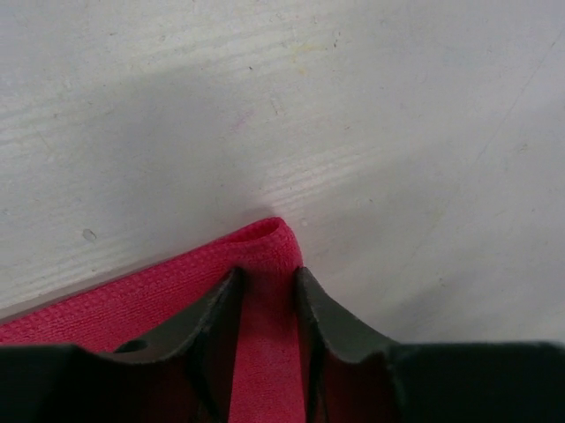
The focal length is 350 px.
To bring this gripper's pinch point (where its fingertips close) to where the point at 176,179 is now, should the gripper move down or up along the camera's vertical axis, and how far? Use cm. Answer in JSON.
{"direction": "up", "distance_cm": 3.8}

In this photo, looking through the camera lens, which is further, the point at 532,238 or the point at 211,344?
the point at 532,238

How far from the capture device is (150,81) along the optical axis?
0.123m

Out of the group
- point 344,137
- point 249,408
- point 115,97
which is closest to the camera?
point 115,97

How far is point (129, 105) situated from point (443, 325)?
0.196 meters

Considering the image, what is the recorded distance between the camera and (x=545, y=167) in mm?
183

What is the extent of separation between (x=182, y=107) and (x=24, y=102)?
5.1 centimetres

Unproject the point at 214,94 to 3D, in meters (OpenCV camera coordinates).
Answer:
(-0.028, -0.045, 0.129)

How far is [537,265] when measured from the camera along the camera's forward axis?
0.204m

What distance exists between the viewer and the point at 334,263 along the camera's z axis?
166mm

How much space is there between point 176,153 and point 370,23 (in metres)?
0.093

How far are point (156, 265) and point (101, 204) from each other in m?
0.032

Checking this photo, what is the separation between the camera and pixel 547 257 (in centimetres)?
20.5

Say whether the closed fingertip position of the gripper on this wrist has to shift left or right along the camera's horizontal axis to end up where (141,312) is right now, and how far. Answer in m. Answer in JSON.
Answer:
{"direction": "left", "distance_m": 0.052}

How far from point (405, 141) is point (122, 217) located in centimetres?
12.5

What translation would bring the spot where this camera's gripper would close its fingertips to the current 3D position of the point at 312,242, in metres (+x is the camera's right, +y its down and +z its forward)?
(0.020, -0.011, 0.011)

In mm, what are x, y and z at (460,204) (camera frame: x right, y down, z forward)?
(88, -5, 175)

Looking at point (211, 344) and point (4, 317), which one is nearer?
point (211, 344)

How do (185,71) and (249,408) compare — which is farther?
(249,408)

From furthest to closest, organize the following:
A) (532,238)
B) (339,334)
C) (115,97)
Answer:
1. (532,238)
2. (115,97)
3. (339,334)

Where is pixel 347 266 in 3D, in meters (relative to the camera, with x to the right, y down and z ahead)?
(0.029, 0.026, 0.169)

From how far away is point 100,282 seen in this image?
139mm

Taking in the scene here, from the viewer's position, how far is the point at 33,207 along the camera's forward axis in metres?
0.125

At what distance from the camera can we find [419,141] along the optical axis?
158mm

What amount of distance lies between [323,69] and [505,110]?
0.096m

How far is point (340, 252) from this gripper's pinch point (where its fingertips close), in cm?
3.8

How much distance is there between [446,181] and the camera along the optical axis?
169 mm
